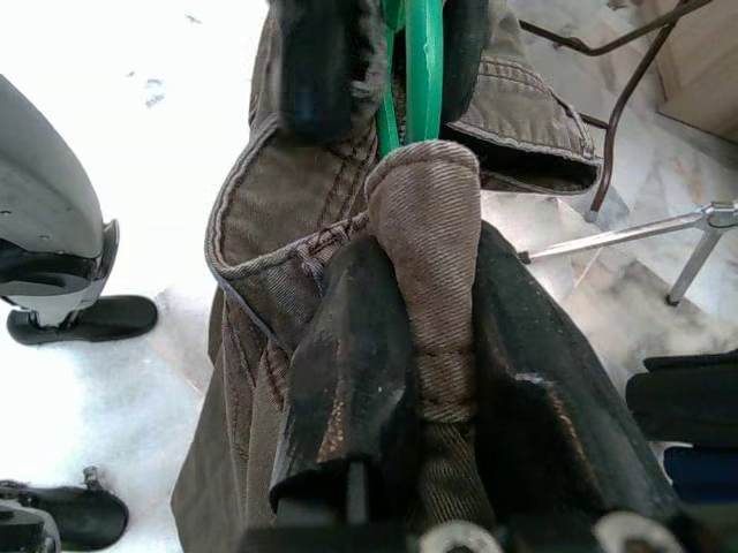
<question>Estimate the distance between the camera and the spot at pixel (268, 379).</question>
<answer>approximately 10.5 cm</answer>
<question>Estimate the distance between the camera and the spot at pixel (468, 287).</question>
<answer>approximately 6.5 cm</answer>
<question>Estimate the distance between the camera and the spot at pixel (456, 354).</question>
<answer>approximately 6.3 cm</answer>
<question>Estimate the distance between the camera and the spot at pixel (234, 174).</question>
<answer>approximately 11.4 cm</answer>
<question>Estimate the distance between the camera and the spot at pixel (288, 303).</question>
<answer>approximately 9.1 cm</answer>
